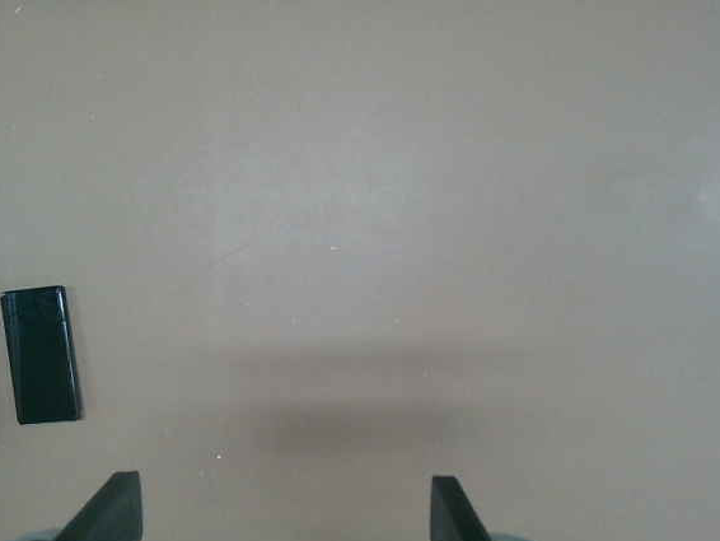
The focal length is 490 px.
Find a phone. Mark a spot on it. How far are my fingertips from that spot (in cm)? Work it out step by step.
Where the fingertips would meet: at (291, 486), depth: about 16.4 cm
Phone: at (36, 312), depth: about 56.1 cm
Forward = object depth - fingertip depth = 56.1 - 16.4 = 39.7 cm
Right of the fingertips: about -31.9 cm
Down from the fingertips: about -5.4 cm
Distance = sqrt(forward^2 + right^2 + down^2) = sqrt(39.7^2 + (-31.9)^2 + (-5.4)^2) = 51.2 cm
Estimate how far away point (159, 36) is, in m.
0.537
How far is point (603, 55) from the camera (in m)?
0.533
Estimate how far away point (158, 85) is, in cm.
54.2
